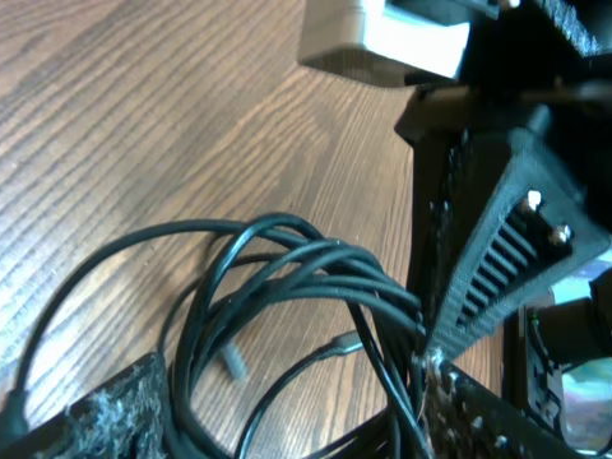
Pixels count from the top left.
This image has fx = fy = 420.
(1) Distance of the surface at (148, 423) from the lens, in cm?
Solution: 8.3 centimeters
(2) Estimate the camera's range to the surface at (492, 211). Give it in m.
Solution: 0.131 meters
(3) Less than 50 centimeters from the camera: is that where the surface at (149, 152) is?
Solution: yes
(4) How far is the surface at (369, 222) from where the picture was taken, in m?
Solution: 0.387 meters
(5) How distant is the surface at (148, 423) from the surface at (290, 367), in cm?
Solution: 19.2 centimeters
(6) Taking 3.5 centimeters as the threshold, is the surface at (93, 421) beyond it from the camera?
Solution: yes
